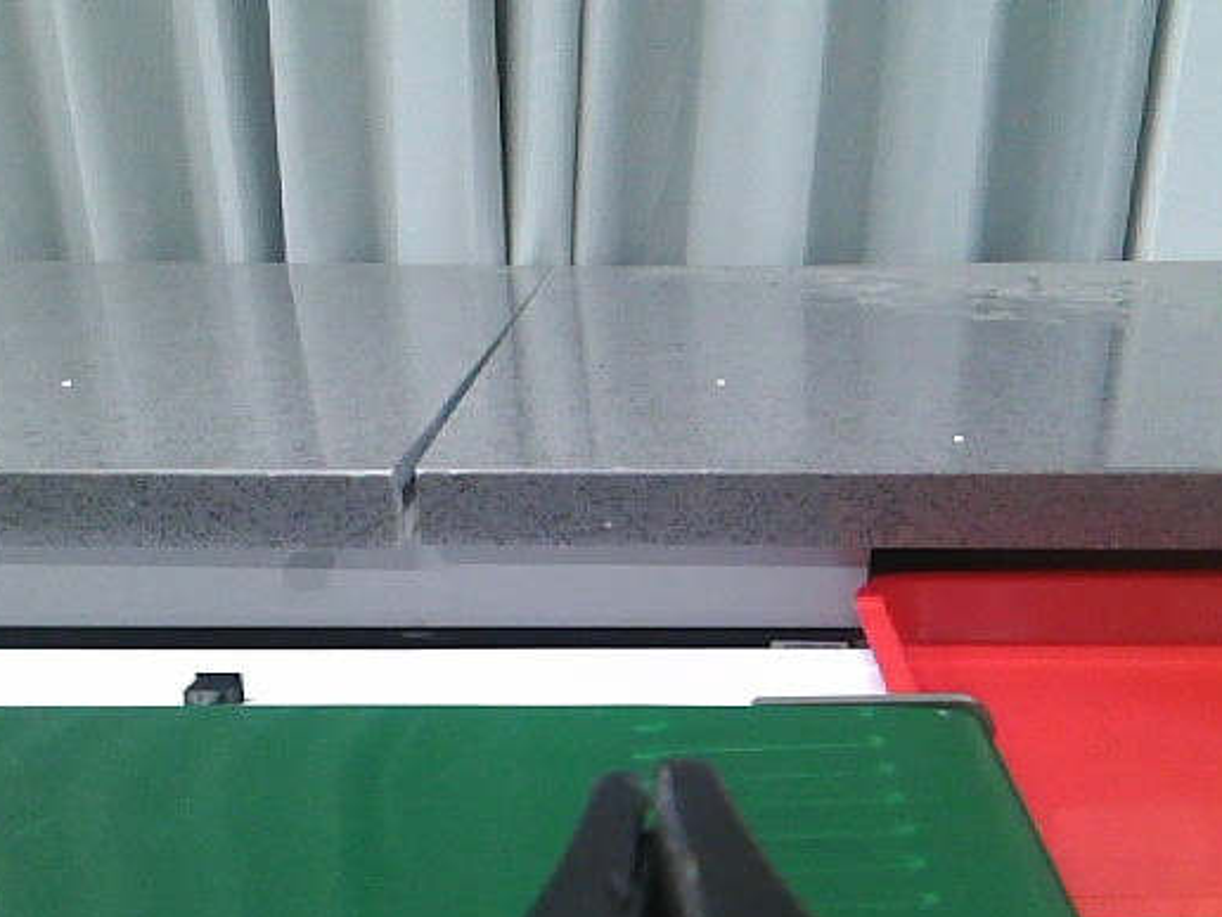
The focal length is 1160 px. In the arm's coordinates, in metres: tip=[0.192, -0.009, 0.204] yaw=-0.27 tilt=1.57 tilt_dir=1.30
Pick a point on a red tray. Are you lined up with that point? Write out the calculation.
Red tray: pixel (1173, 761)
Spot straight below the gripper: below the image
Gap right in the image: about 0.209 m
Gap up in the image: about 0.325 m
Image right, in the arm's axes = (cos(yaw), sin(yaw)) = (cos(-0.27), sin(-0.27)) = (0.964, -0.267)
Image up, in the arm's axes = (-sin(yaw), cos(yaw)) = (0.267, 0.964)
Move = gap right * image right + gap up * image up = 0.209 * (0.964, -0.267) + 0.325 * (0.267, 0.964) = (0.288, 0.257) m
New position = tip + move = (0.192, -0.009) + (0.288, 0.257) = (0.480, 0.248) m
Distance to move = sqrt(0.288^2 + 0.257^2) = 0.386 m
Lined up (within 0.02 m)? 0.386 >= 0.02, so no
